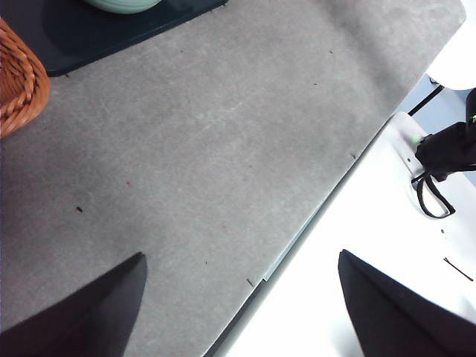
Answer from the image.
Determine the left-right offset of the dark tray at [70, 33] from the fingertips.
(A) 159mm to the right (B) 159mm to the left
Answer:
B
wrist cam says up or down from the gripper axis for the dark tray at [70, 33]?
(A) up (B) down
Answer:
A
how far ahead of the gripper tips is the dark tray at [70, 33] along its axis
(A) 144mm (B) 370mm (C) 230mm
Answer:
C
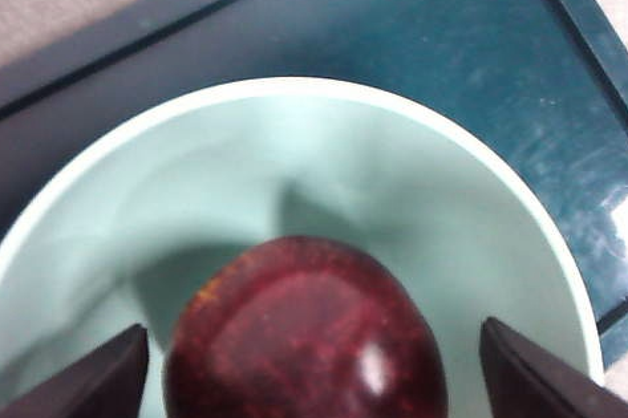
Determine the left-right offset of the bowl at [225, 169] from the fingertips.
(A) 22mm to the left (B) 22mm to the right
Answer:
A
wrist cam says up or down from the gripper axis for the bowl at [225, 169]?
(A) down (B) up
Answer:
B
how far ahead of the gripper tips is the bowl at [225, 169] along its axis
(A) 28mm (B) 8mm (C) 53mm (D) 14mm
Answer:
A
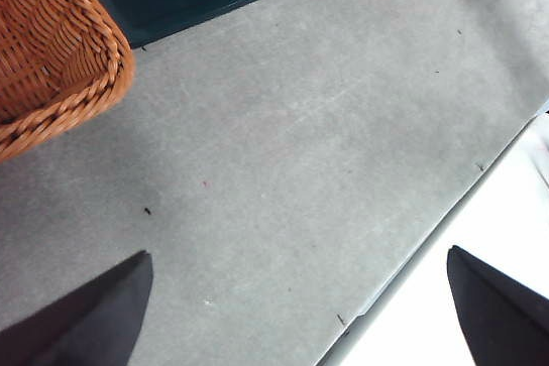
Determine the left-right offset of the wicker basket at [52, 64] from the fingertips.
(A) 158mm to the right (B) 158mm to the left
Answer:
B
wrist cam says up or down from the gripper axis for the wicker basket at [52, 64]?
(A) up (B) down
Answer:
A
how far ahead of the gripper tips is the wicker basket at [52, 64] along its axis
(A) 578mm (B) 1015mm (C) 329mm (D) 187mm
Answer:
D
